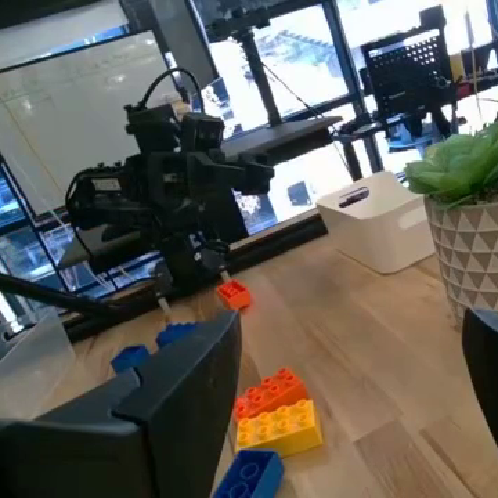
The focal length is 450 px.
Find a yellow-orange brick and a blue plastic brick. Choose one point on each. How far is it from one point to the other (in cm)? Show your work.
Yellow-orange brick: pixel (282, 430), depth ≈ 33.7 cm
Blue plastic brick: pixel (257, 461), depth ≈ 31.5 cm
Gap across the image ≈ 2.1 cm
Depth gap = 33.7 − 31.5 = 2.2 cm
Total distance = √(gap across the image² + depth gap²) = √(2.1² + 2.2²) = 3.0 cm
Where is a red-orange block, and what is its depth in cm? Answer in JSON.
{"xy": [280, 392], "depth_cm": 38.4}
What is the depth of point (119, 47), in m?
2.618
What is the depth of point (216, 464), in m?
0.087
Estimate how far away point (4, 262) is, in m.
3.413
